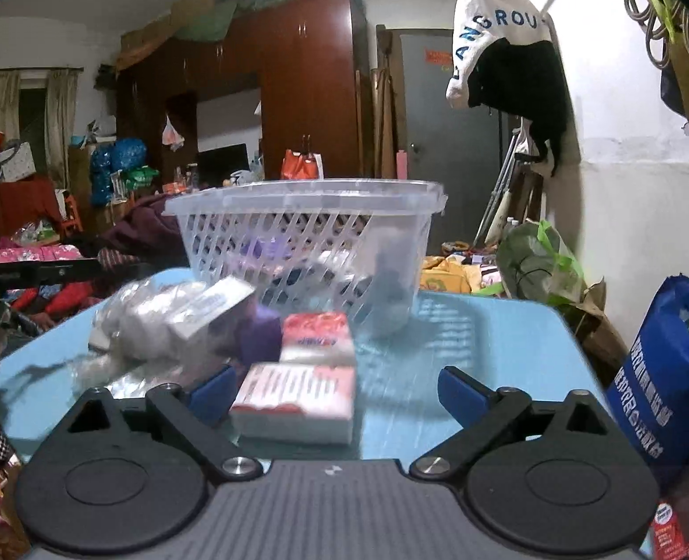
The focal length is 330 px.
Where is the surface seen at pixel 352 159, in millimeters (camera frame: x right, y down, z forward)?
(60, -881, 2298)

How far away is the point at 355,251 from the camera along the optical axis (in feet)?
0.88

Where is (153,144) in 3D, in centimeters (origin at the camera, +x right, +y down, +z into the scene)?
(-187.7, -135.8, 268.2)

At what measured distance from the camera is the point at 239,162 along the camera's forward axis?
2.79 meters

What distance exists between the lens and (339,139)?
226.7cm

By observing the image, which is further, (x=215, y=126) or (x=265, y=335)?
(x=215, y=126)

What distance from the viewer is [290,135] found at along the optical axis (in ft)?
7.71

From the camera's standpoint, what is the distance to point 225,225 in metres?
0.30

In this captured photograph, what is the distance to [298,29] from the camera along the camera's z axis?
2.02 m

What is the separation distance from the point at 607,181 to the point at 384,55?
2405 mm

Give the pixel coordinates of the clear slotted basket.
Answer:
[306, 203]

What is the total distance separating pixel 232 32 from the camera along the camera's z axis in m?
2.12

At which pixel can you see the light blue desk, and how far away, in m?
[475, 331], 0.301 m

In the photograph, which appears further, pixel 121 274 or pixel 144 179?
pixel 144 179

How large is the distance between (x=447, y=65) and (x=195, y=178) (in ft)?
8.19

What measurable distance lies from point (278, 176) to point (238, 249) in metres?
2.35

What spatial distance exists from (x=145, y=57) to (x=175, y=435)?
3.83 m

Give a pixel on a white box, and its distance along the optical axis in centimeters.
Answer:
[209,305], 20.7 centimeters

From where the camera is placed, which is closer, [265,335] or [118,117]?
[265,335]

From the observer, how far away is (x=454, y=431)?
18.4 cm

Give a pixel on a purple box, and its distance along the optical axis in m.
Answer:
(258, 249), 0.297 m

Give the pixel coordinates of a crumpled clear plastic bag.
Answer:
(138, 322)
